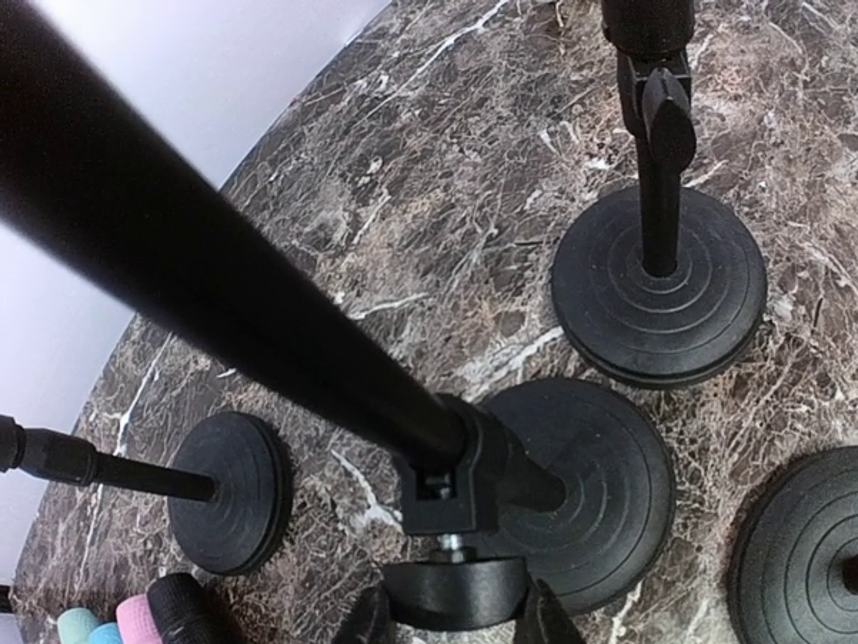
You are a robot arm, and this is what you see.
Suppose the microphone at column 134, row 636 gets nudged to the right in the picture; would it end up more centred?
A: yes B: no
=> A
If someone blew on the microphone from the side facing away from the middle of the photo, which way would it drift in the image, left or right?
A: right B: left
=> A
